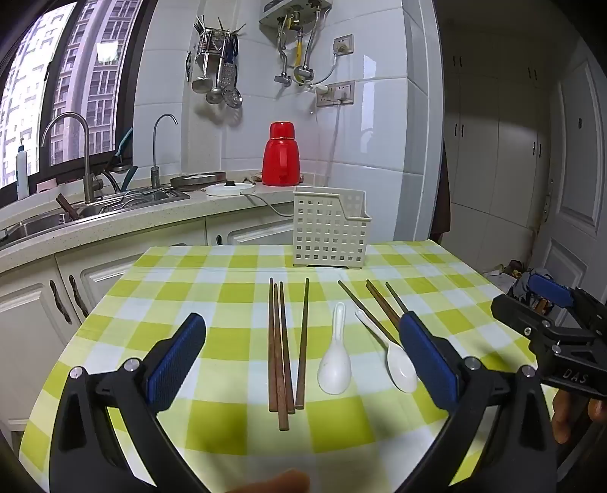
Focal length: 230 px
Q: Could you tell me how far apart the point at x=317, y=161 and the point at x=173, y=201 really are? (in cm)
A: 54.5 cm.
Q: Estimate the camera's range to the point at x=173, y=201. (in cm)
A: 56.1 cm.
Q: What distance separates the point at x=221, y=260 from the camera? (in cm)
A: 46.8 cm.
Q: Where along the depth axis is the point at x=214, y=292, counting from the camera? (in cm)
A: 35.9 cm.
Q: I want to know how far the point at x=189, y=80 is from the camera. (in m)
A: 0.727 m.
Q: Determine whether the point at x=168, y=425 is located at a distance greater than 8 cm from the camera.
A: Yes.
